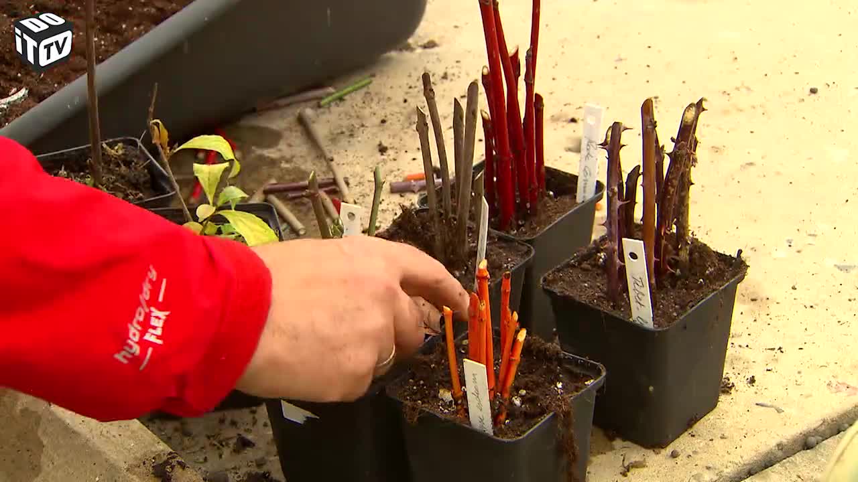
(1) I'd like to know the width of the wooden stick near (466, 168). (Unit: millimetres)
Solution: 7
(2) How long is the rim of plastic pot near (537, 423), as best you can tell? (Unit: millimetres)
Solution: 117
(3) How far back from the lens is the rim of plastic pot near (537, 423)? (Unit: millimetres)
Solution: 766
